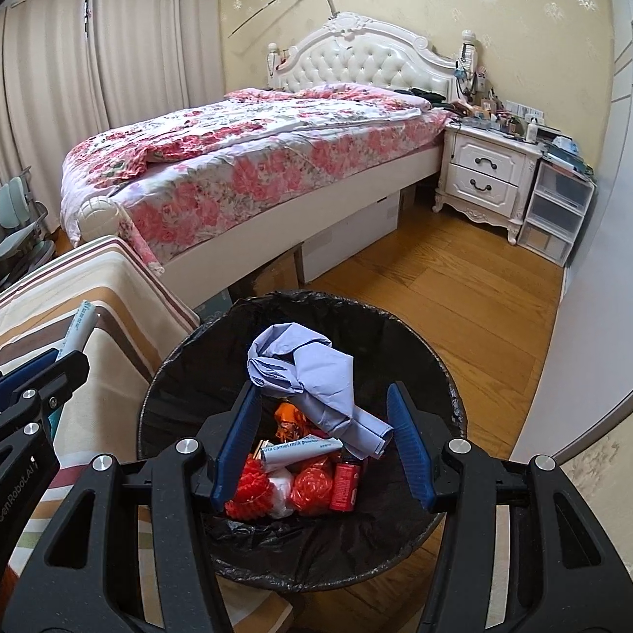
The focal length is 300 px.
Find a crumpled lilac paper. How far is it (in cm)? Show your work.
Position in the image: (310, 361)
Edges: (305, 414), (347, 354)
Apparent size = sqrt((347 - 305)^2 + (414 - 354)^2) = 73 px
Real size ≈ 2.9 cm
Distance from the camera = focal length * real size / apparent size = 300 * 2.9 / 73 = 11.9 cm
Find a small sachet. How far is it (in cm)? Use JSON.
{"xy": [300, 451], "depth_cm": 27.8}
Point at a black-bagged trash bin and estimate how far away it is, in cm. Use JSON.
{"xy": [178, 370], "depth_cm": 26.1}
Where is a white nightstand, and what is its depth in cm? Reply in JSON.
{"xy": [485, 170], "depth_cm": 126.8}
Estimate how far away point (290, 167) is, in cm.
77.4
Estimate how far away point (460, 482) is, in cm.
6.3
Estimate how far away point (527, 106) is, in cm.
115.9
